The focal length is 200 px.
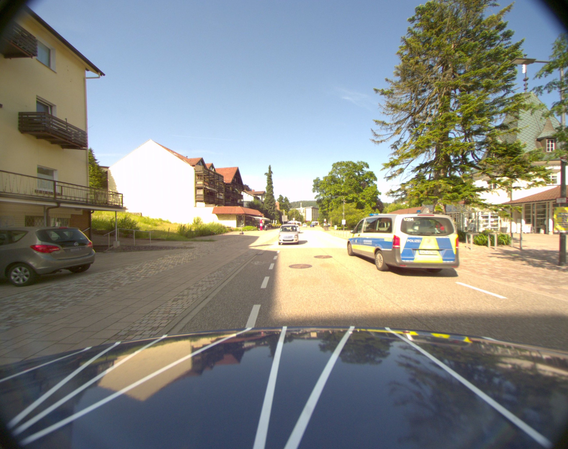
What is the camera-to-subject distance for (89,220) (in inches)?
529

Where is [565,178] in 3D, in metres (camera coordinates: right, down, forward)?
(9.47, -1.62, 6.74)

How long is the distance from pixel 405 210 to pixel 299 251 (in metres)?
48.9

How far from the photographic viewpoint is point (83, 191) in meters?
10.7

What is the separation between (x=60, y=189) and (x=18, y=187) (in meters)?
1.86

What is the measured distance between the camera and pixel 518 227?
2215 cm

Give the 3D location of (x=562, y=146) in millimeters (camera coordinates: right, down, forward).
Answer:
(6881, -1999, 4951)

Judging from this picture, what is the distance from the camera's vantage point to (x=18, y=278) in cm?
506

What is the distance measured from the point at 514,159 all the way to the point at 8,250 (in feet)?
73.8

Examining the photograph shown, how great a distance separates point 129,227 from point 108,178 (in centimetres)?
4165

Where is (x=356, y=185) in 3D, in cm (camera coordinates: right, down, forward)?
(2019, -1174, 5636)

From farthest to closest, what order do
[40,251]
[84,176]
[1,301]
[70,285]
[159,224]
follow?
[159,224]
[84,176]
[70,285]
[40,251]
[1,301]

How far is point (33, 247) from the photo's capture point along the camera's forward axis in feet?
17.3

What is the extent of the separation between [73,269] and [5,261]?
49.2 inches

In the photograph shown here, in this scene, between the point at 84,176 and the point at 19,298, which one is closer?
the point at 19,298

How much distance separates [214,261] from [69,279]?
475 centimetres

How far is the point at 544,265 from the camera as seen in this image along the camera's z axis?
751cm

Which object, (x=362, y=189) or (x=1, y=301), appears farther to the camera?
(x=362, y=189)

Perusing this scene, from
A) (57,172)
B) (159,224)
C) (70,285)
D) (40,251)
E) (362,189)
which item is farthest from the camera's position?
(362,189)

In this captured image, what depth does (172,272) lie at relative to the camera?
7.43m

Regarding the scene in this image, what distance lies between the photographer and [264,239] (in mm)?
22728

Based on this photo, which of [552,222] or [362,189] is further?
[362,189]

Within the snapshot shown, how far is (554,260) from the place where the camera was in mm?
8286
